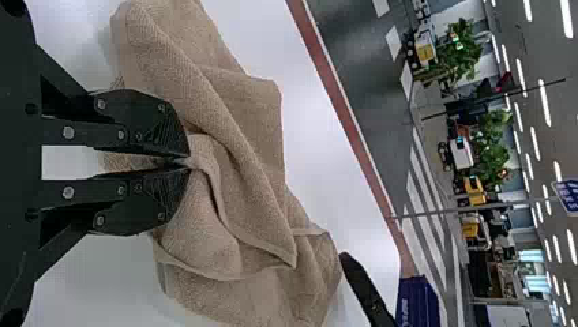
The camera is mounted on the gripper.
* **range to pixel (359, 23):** 4.52 m.
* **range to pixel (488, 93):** 5.83 m.
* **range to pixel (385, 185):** 3.65 m.
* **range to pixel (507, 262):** 8.20 m.
